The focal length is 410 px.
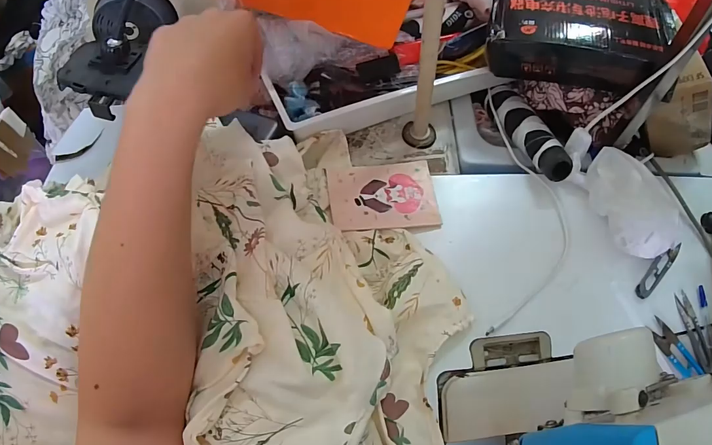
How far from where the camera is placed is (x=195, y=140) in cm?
23.1

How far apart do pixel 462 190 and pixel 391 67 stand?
0.554 ft

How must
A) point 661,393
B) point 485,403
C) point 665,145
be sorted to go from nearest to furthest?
point 661,393 < point 485,403 < point 665,145

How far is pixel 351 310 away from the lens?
0.30 meters

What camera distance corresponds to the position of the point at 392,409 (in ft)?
1.02

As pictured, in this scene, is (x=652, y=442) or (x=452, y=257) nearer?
(x=652, y=442)

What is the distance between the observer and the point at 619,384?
184 mm

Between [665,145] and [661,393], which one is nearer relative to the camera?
[661,393]

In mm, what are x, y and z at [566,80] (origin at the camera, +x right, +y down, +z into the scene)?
(226, -156, 376)

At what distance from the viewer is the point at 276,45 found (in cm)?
40.4

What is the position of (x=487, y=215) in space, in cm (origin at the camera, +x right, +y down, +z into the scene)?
(13.2, -0.7, 39.3)

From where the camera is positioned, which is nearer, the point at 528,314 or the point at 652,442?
the point at 652,442

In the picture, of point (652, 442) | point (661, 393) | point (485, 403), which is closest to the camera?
point (652, 442)

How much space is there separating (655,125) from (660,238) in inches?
6.89

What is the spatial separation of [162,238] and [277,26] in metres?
0.28

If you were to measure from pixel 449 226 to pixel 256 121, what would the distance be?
221 mm

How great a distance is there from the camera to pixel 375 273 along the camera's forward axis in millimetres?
366

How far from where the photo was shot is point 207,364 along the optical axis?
0.28 meters

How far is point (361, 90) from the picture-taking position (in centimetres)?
44.2

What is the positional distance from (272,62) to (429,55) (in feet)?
0.58

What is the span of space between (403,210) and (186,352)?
0.776 feet

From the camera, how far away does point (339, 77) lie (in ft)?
1.42

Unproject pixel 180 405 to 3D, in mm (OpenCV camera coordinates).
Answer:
(-131, 134, 257)
